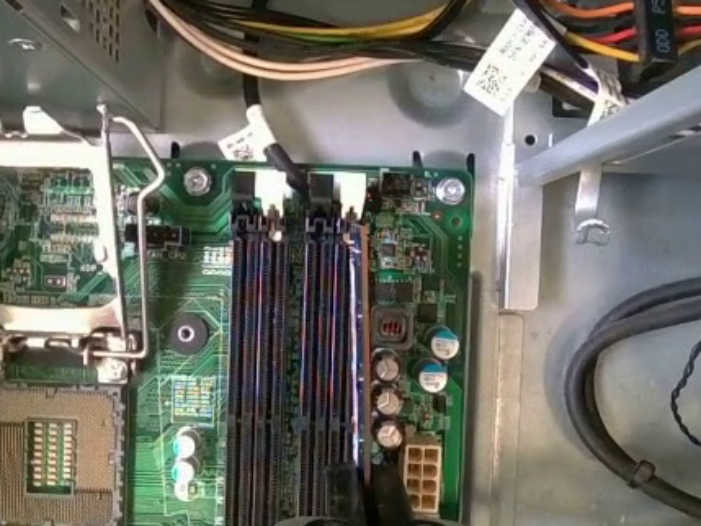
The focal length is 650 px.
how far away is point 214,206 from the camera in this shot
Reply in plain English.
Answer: The camera is 0.184m from point 214,206.
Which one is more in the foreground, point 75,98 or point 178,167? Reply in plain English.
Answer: Point 75,98.
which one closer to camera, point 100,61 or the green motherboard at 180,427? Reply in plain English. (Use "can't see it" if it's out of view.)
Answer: I'd say point 100,61.
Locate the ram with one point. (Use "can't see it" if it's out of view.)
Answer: 360,360
